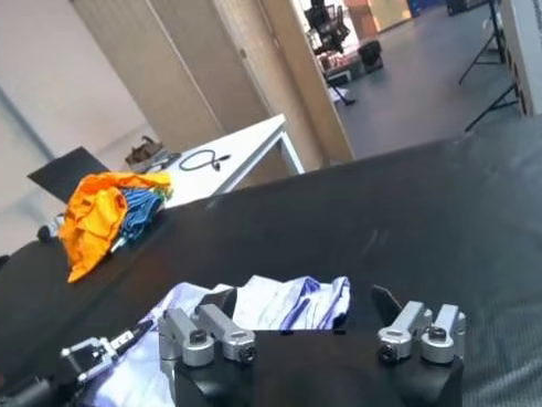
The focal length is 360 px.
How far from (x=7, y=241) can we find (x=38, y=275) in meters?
2.21

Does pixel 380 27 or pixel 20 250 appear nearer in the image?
pixel 20 250

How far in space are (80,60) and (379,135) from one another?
9.681ft

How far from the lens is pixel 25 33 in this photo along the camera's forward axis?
327.1cm

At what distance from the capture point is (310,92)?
8.046 ft

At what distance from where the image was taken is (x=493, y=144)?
49.6 centimetres

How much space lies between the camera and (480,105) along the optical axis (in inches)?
100.81

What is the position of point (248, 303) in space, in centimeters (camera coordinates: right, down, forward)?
(-2.5, 11.4, 41.5)

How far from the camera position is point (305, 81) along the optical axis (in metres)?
2.43

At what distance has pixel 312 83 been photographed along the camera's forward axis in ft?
7.86

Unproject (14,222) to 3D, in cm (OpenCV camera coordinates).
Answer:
(-203.2, 15.5, 295.5)

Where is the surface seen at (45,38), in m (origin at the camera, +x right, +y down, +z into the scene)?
(-2.048, -1.500, 3.401)

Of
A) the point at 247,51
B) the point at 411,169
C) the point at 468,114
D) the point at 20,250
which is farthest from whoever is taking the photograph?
the point at 468,114

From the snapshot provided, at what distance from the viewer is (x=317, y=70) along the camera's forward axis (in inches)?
84.00

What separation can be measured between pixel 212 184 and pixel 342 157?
1688 mm

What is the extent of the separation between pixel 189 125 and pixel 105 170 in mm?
1212

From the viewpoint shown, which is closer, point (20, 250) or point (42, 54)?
point (20, 250)

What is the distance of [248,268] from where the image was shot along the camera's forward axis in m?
0.55

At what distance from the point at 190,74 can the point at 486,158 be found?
2253mm

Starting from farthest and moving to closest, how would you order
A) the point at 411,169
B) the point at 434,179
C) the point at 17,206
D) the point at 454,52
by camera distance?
the point at 454,52 → the point at 17,206 → the point at 411,169 → the point at 434,179

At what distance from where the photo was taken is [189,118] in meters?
2.61

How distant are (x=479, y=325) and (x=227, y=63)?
84.15 inches

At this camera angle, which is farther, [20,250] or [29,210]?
[29,210]
